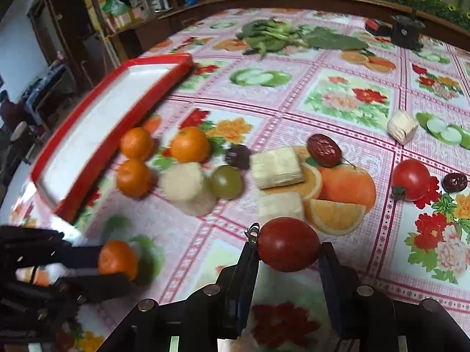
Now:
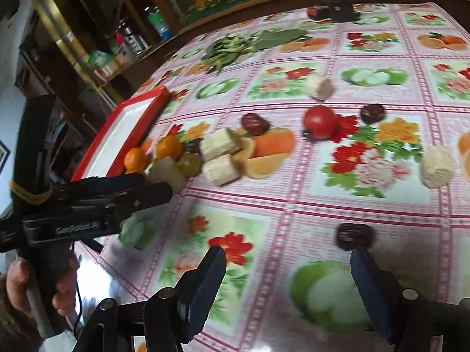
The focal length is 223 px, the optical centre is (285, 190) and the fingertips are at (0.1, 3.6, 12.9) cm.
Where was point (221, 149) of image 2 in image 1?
[282, 177]
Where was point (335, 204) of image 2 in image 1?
[416, 286]
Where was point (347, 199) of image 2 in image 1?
[427, 281]
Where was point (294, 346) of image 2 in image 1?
out of view
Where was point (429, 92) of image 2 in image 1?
out of view
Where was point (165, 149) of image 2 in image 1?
[188, 147]
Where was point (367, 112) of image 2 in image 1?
[455, 181]
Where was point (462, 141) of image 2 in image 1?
out of view
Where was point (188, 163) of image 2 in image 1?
[225, 182]
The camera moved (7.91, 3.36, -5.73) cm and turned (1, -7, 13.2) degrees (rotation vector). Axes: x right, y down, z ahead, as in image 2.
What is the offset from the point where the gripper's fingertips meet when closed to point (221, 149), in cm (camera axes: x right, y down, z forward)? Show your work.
Same point in image 1: (282, 177)
Lens distortion: small
Corrected for the turn = (282, 177) rotated by (-1, 7, -13.2) degrees = (307, 179)
Disparity in x = 307 - 221 = 86 px
Pixels from centre = 307 - 285 = 22 px
Depth = (focal length * move right - pixels from centre * move ahead) / disparity = (223 * 7.91 - 22 * (-5.73)) / 86 = (1763.93 - (-126.06)) / 86 = 1889.99 / 86 = 22.0 cm
Right of the camera ~ -6.6 cm
Down from the camera ~ -4.3 cm
From the fingertips = (right, down, depth) - fingertips = (-6.6, -4.3, 22.0) - (0.1, 3.6, 12.9) = (-6.7, -7.9, 9.1) cm
Between the fingers? no
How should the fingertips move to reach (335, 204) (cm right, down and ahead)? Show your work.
Same point in image 1: (416, 286)
Lens distortion: too large to triangulate
Estimated depth ~ 16.7 cm
Right of the camera = (x - centre x) * depth / focal length = (335 - 285) * 16.7 / 223 = 3.7 cm
Down from the camera = (y - centre y) * depth / focal length = (204 - 190) * 16.7 / 223 = 1.0 cm
From the fingertips = (right, down, depth) - fingertips = (3.7, 1.0, 16.7) - (0.1, 3.6, 12.9) = (3.6, -2.6, 3.8) cm
Between the fingers? no
